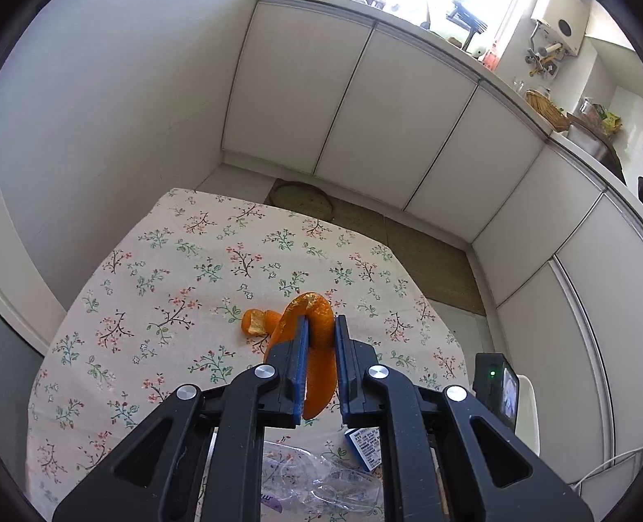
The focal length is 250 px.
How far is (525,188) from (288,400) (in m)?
1.15

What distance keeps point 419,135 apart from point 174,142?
79.5 cm

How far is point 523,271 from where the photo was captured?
0.71m

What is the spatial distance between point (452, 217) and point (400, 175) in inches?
12.32

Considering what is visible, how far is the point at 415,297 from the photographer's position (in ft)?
1.47

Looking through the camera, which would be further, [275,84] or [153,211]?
[275,84]

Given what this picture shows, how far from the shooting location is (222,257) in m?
0.34

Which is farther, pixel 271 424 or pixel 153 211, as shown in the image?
pixel 153 211

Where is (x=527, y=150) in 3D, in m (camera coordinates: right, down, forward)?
(0.831, -0.447, 0.694)

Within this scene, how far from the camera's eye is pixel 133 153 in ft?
1.34

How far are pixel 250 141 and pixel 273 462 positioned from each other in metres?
0.98

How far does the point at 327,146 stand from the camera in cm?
86.2

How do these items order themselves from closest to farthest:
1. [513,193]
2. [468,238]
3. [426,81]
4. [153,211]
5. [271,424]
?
[271,424], [153,211], [426,81], [513,193], [468,238]

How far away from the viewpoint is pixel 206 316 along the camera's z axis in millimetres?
287

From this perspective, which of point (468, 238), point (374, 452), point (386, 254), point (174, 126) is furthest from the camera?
point (468, 238)

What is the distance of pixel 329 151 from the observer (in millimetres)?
876

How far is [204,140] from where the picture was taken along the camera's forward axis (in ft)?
2.41

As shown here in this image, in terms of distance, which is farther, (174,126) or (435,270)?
(435,270)

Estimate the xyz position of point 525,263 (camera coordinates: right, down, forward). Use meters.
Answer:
(0.748, 0.007, 0.708)

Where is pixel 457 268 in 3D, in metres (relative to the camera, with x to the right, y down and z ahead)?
(0.610, 0.034, 1.027)

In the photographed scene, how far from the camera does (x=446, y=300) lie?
865 millimetres

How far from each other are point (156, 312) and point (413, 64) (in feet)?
3.03

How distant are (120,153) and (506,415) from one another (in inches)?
27.44
